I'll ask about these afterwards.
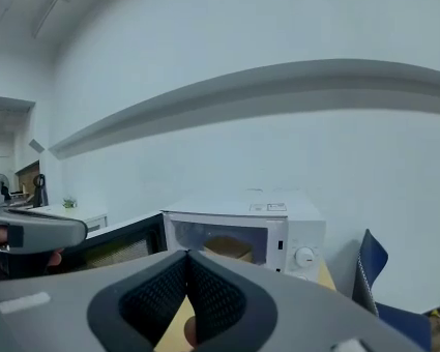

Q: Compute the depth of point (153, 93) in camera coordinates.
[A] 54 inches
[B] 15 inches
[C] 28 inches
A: C
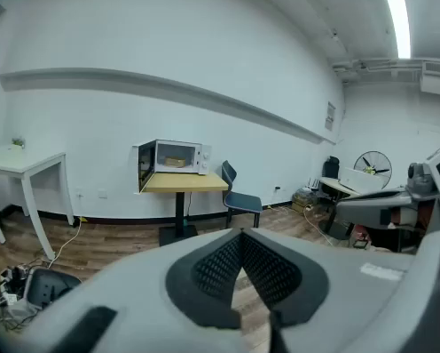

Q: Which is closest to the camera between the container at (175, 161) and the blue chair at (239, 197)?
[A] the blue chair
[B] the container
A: B
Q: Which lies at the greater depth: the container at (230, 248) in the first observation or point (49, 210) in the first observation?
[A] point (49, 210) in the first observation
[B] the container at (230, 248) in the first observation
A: A
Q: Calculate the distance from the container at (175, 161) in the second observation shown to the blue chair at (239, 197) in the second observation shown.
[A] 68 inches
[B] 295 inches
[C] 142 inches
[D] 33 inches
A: D
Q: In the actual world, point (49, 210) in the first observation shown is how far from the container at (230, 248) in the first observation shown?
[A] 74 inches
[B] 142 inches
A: A
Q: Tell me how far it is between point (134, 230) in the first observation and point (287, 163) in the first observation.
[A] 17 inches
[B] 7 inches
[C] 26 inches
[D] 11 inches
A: C
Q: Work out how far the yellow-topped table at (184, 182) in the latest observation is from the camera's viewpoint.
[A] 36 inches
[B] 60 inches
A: A
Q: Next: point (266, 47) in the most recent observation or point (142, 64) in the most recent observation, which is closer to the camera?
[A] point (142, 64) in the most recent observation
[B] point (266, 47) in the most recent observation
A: A
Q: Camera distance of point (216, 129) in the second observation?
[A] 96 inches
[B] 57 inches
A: B
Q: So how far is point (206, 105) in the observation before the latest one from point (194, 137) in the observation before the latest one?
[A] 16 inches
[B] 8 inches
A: B
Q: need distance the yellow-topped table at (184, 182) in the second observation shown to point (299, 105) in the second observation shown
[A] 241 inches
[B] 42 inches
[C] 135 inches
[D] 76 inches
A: D
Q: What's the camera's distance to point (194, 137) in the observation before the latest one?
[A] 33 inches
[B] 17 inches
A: A
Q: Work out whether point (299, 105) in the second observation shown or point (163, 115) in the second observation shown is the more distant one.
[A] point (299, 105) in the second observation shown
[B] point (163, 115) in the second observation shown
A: A
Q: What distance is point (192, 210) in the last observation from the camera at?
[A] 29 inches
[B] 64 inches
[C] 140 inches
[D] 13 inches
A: B
